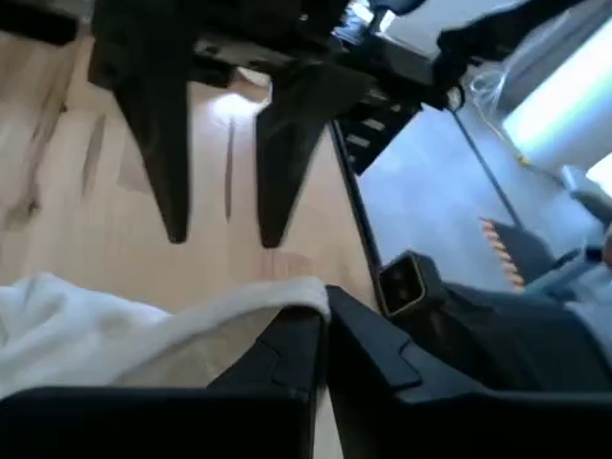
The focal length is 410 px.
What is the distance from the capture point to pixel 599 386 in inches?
25.55

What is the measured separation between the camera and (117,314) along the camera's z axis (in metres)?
0.228

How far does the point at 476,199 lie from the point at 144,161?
2.131m

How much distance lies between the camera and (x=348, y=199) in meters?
0.441

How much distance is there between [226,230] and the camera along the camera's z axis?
329mm

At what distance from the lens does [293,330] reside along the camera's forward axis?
0.077 meters

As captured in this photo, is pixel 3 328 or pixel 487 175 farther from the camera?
pixel 487 175

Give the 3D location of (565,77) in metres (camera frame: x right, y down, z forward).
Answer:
(1.574, -0.930, 2.646)

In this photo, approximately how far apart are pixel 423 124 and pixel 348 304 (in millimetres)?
2424

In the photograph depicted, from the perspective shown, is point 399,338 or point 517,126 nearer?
point 399,338

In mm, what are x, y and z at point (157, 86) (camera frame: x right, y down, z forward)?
(-51, -49, 137)

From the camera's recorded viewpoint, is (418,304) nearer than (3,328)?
No

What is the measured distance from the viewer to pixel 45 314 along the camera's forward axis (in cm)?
21.2

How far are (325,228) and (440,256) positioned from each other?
133.8 centimetres

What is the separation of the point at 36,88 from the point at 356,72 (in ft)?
0.927

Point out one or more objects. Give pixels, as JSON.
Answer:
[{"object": "towel", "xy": [274, 302]}]

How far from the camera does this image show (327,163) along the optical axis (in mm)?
462

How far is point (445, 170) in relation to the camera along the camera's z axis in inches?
83.49
